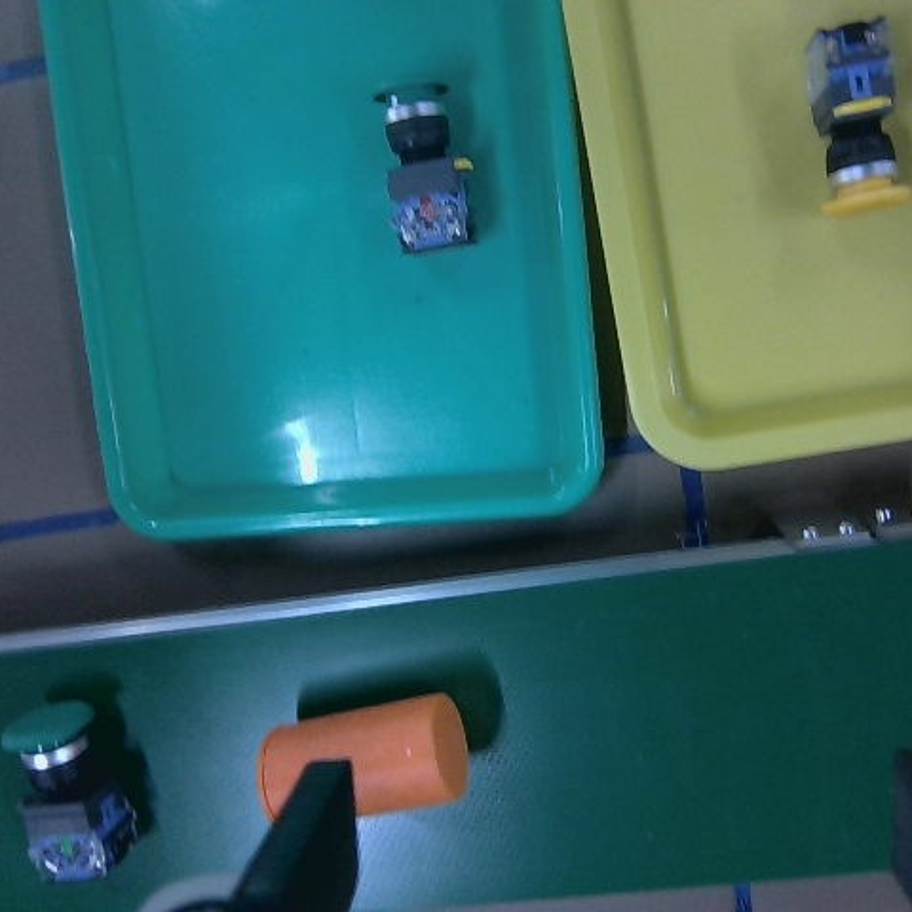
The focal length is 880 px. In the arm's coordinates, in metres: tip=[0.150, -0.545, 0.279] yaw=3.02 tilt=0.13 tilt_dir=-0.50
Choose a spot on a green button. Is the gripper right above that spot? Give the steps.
Green button: at (48, 726)
Where the gripper would land: (644, 554)
Gap right in the image ≈ -0.267 m
Gap up in the image ≈ -0.073 m
Image right, in the arm's axes = (cos(yaw), sin(yaw)) = (cos(3.02), sin(3.02)) = (-0.993, 0.121)
Image up, in the arm's axes = (-sin(yaw), cos(yaw)) = (-0.121, -0.993)
Move = gap right × image right + gap up × image up = -0.267 × (-0.993, 0.121) + (-0.073) × (-0.121, -0.993) = (0.274, 0.040) m
Goal = tip + move = (0.150, -0.545) + (0.274, 0.040) = (0.424, -0.505) m
Distance to move = √(0.274² + 0.040²) = 0.277 m
Lined up (within 0.02 m)? 0.277 ≥ 0.02, so no
